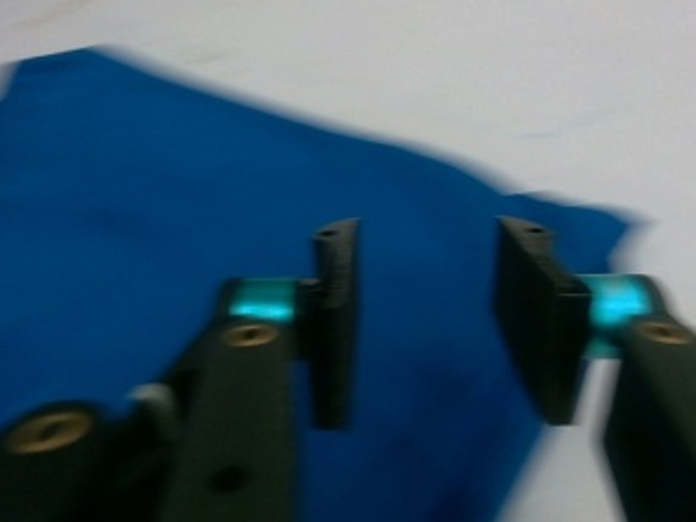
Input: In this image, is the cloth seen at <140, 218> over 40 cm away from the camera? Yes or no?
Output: no
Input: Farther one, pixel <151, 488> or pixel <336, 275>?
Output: pixel <336, 275>
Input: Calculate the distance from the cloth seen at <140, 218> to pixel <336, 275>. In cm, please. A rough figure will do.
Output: 16 cm
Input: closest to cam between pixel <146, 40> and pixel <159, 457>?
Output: pixel <159, 457>
